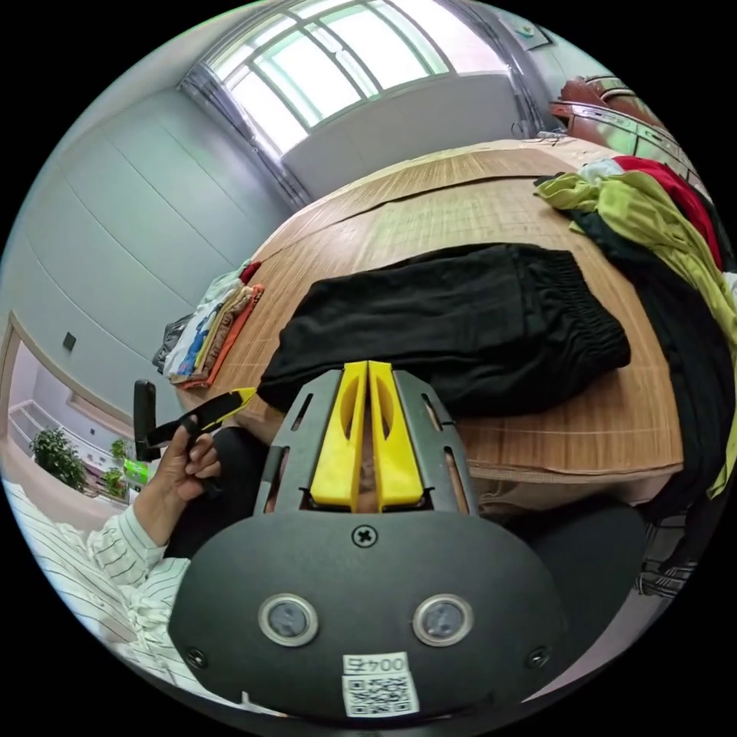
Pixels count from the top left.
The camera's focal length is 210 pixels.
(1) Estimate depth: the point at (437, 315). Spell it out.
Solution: ten inches
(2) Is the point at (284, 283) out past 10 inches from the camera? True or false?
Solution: true
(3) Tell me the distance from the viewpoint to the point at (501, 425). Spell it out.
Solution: seven inches
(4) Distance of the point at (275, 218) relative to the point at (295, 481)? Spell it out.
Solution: one hundred eleven inches
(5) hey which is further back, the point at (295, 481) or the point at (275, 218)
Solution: the point at (275, 218)
